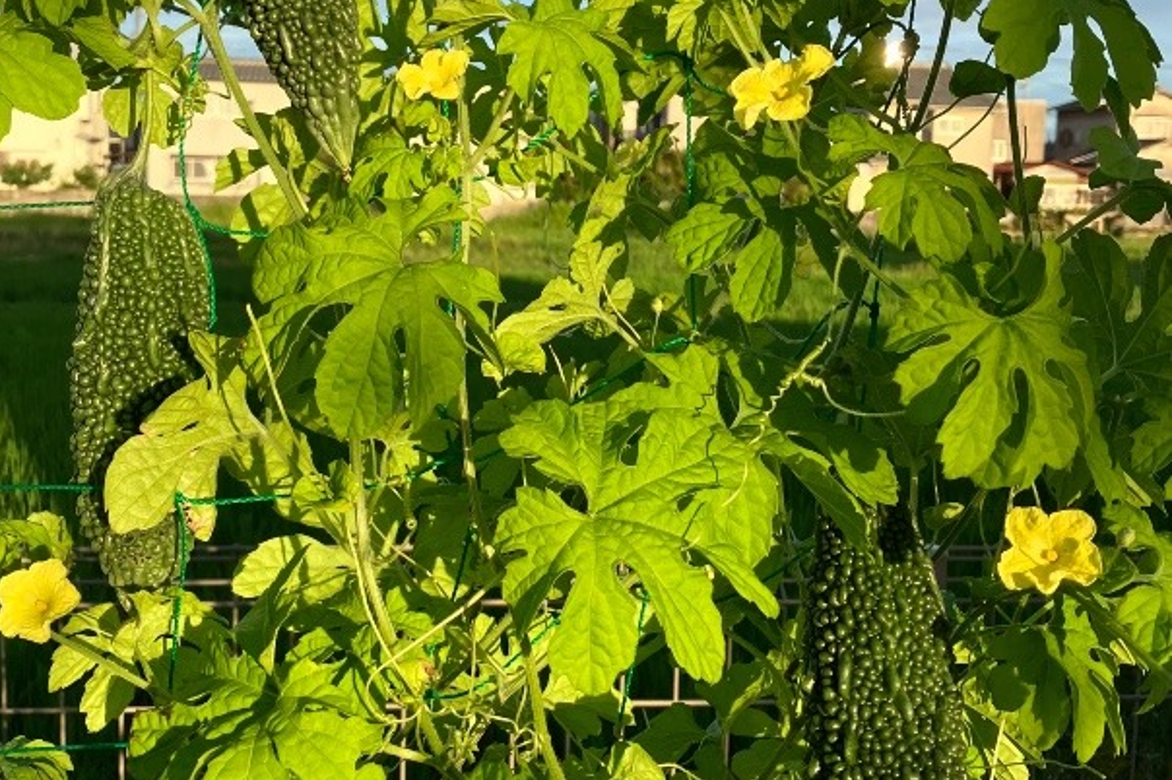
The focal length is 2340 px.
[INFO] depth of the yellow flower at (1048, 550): 0.953 metres.
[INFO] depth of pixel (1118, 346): 0.999 metres.
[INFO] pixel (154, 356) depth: 0.982 metres.
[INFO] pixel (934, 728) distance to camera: 0.952 metres.
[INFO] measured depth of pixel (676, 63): 1.092 metres.
